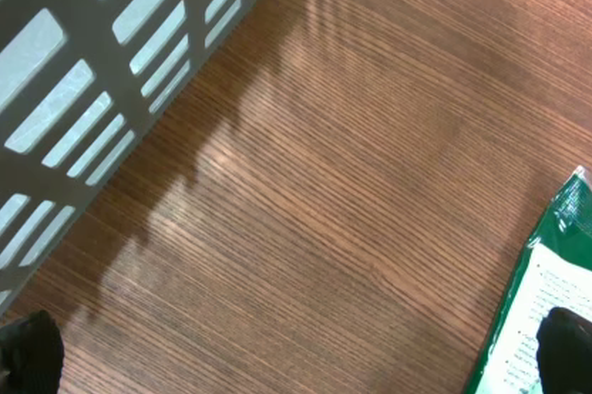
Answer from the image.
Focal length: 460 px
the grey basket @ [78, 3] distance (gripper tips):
9 cm
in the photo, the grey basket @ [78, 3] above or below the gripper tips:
above
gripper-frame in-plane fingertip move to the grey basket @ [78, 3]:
left 5 cm, up 6 cm
